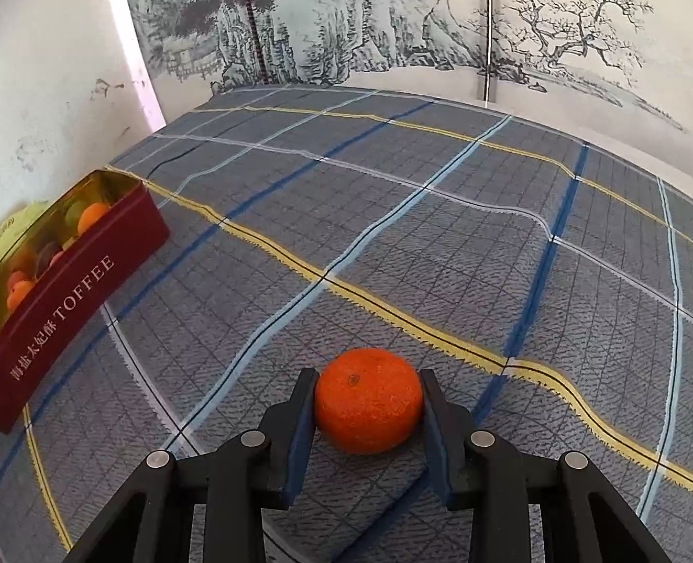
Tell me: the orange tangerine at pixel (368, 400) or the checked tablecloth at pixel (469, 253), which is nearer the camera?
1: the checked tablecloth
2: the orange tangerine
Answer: 2
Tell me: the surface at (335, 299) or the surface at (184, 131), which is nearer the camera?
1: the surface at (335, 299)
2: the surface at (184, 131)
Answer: 1
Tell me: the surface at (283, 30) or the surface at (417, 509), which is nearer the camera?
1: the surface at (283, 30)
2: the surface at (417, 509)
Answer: 2
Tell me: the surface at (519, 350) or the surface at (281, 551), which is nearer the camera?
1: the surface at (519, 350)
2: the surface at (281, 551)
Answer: 2
